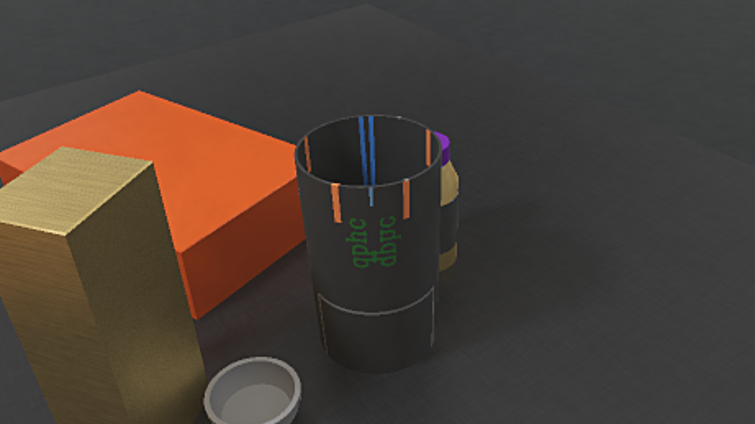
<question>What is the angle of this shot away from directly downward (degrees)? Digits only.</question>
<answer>56</answer>
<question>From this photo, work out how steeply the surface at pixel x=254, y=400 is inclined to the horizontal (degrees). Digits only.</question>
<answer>0</answer>
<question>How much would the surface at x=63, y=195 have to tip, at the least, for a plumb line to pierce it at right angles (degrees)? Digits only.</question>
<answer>0</answer>
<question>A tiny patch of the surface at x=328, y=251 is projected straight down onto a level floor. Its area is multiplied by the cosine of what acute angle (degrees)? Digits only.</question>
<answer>89</answer>
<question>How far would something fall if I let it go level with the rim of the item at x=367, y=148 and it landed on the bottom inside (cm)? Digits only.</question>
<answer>12.8</answer>
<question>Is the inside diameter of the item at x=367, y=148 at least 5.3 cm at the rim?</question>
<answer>Yes.</answer>
